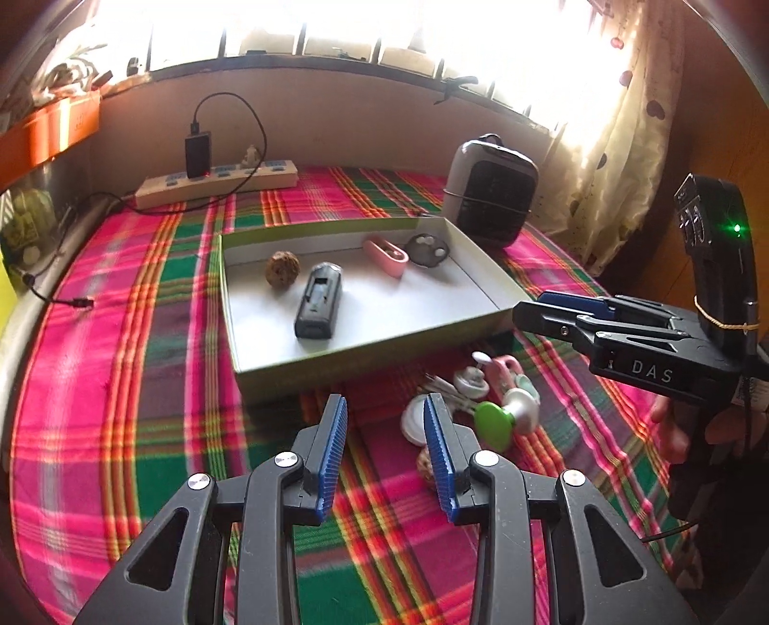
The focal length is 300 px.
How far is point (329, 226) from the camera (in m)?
0.262
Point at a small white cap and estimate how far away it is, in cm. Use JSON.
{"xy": [468, 382], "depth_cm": 18.7}
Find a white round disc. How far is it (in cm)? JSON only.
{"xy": [413, 423], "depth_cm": 16.0}
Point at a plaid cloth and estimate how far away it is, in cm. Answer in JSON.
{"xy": [144, 385], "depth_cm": 14.8}
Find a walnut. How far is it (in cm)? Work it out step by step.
Location: (282, 270)
Endpoints: (268, 284), (296, 256)
Span in the image = sqrt((296 - 268)^2 + (284 - 256)^2) = 40 px
Real span: about 3.1 cm
Depth = focal length * real span / span in the image = 300 * 3.1 / 40 = 23.2 cm
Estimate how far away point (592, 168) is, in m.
0.565
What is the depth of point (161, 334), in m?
0.178
